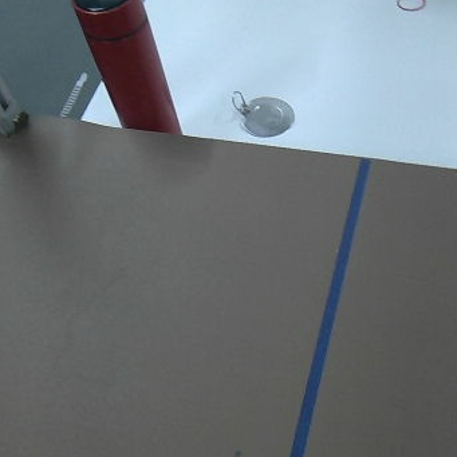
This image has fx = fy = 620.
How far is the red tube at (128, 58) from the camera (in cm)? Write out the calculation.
Real size ~ 6.1 cm
Endpoints: (97, 68), (156, 50)
Size in the image = sqrt((156 - 97)**2 + (68 - 50)**2) = 62 px
Depth = focal length * real size / size in the image = 620 * 6.1 / 62 = 61.0 cm
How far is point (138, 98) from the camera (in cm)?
64.1
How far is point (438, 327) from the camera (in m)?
0.507
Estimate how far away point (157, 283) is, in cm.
55.3
